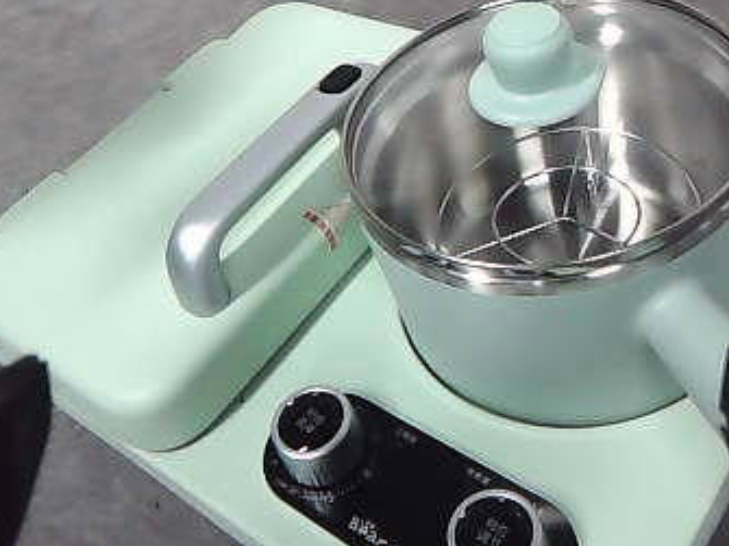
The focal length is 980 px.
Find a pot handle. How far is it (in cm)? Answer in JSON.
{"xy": [209, 216], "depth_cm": 40.3}
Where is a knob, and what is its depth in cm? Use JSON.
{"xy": [316, 433], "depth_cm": 37.4}
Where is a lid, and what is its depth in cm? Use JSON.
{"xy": [592, 92], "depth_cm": 34.4}
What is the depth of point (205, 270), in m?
0.402
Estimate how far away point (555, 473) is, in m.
0.359
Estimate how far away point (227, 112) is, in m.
0.514
